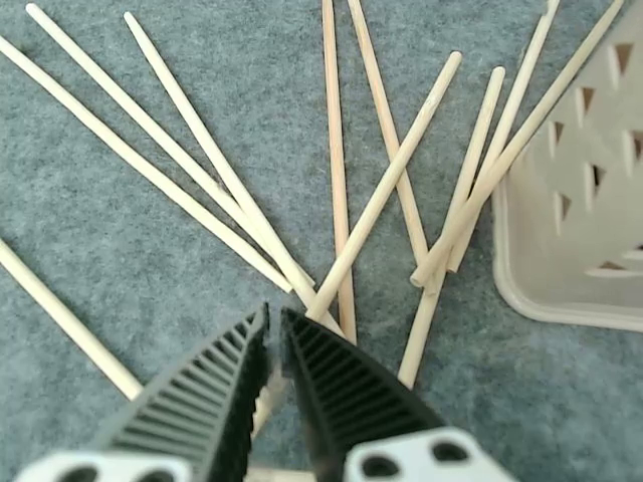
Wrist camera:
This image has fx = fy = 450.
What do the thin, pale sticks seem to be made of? Wood or bamboo
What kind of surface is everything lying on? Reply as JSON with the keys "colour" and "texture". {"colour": "bluish grey", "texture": "felt-like"}
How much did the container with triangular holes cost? The photo can't tell me what the container cost.
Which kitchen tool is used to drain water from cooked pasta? A colander
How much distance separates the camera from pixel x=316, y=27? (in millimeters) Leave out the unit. 223
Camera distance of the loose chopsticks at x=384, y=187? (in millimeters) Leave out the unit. 189
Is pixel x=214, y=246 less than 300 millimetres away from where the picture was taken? yes
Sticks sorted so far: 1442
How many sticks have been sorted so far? 1442 sticks
